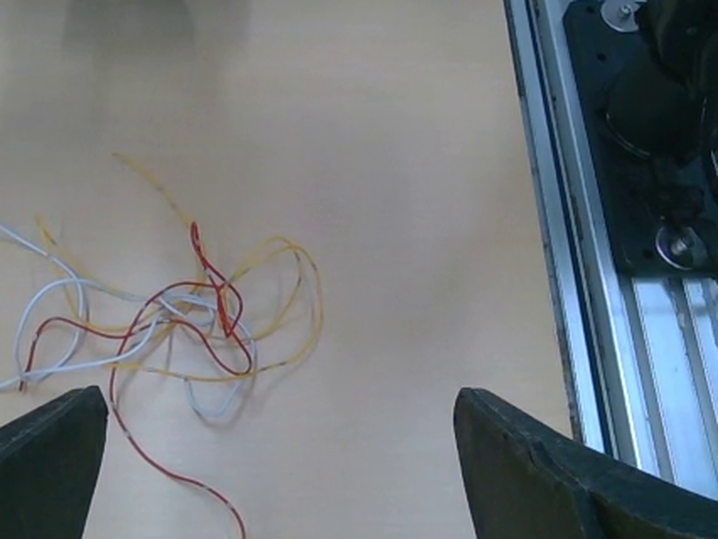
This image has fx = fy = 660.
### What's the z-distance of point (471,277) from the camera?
36.5 centimeters

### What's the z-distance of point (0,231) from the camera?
34.0 centimeters

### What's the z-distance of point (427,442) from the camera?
32.1 centimeters

